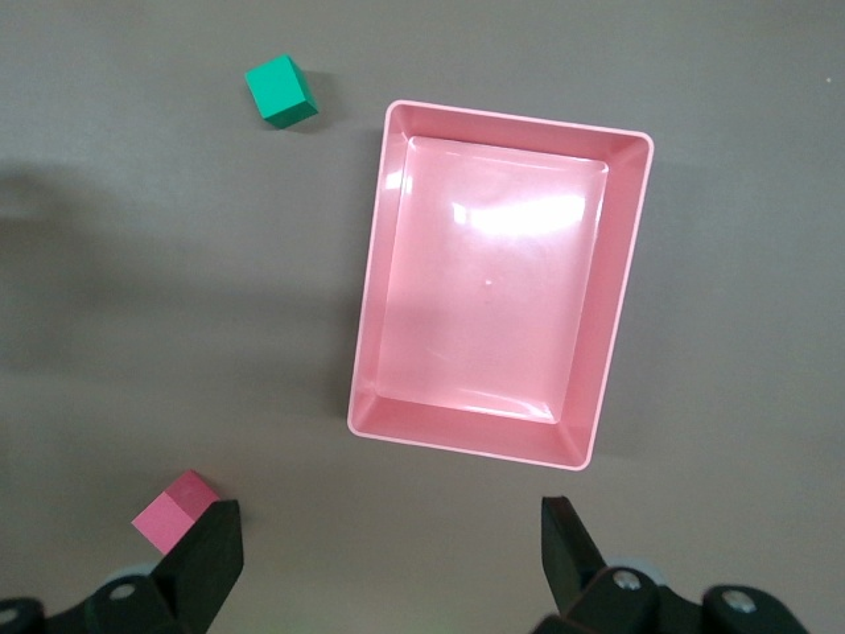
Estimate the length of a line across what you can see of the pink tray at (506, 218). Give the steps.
Real span ≈ 32.4 cm
Edge pixels: (476, 453), (521, 118)
Span in pixels = √((521 - 476)² + (453 - 118)²) = 338 px
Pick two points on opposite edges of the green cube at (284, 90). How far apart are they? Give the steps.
Real span ≈ 5.4 cm
Edge pixels: (257, 103), (305, 82)
Span in pixels = √((305 - 257)² + (103 - 82)²) = 52 px
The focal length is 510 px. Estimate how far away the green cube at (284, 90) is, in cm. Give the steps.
Depth = focal length × real span / span in pixels = 510 × 5.4 / 52 = 53.0 cm
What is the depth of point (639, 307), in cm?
56.8
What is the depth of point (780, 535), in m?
0.597
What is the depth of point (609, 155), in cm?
52.0
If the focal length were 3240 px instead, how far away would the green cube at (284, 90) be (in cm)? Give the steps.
Depth = focal length × real span / span in pixels = 3240 × 5.4 / 52 = 336.5 cm
